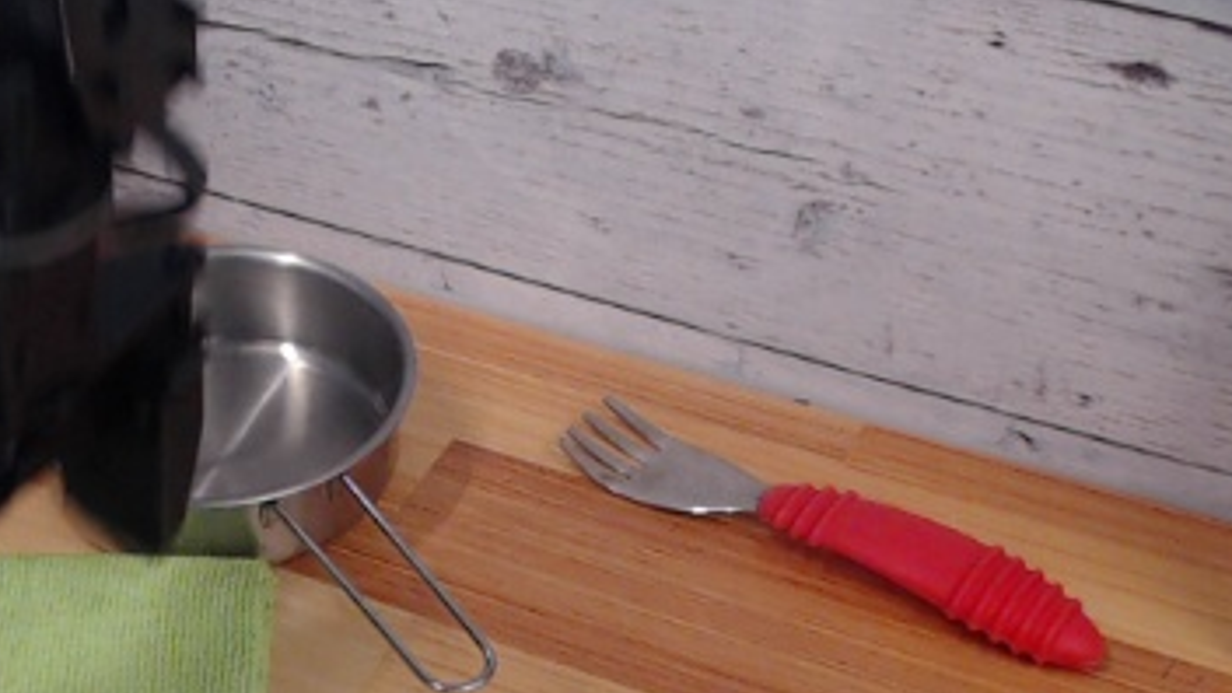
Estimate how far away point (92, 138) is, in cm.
33.8
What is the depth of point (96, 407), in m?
0.42
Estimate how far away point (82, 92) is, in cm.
32.8
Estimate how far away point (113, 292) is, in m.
0.41
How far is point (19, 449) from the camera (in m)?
0.41
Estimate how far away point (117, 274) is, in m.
0.41
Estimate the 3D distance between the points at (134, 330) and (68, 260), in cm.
5.2
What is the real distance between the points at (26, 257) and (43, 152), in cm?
1.8
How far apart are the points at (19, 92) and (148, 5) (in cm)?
2.6
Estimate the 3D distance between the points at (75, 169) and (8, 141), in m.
0.02
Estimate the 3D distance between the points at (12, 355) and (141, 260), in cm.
5.4
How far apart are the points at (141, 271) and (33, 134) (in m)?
0.08
